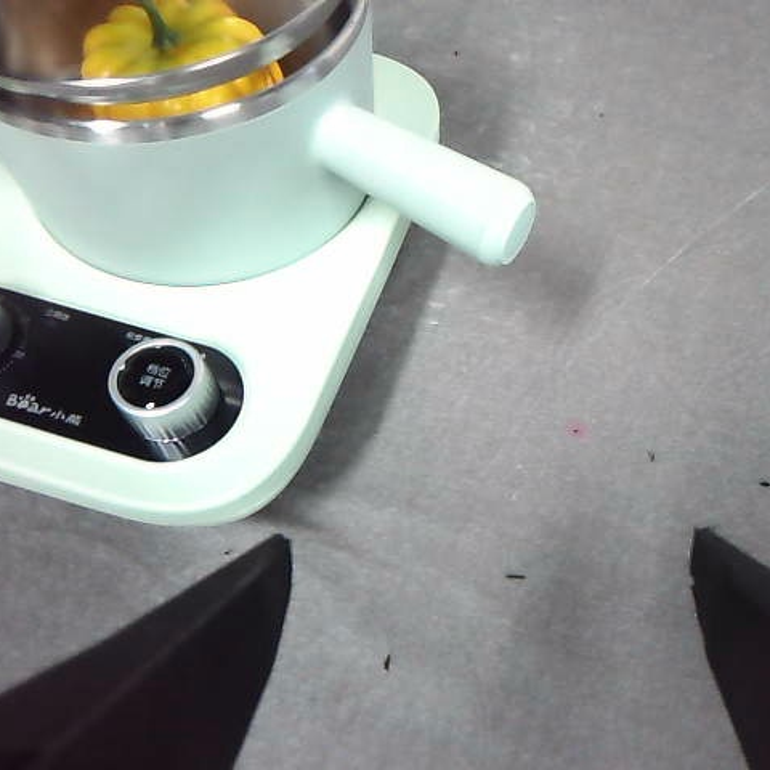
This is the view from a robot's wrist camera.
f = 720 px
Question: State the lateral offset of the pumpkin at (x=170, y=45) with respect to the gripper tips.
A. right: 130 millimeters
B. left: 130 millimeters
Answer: B

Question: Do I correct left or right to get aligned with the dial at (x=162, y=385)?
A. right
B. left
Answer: B

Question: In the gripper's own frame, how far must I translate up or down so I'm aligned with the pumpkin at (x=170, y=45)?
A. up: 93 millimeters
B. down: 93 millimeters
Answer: A

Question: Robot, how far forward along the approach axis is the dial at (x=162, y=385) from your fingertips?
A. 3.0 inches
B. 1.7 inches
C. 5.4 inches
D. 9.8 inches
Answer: C

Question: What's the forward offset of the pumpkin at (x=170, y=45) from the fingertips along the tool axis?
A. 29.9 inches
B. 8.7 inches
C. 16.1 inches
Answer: B

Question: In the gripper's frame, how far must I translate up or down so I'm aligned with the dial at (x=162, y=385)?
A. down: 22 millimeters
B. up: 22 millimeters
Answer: A

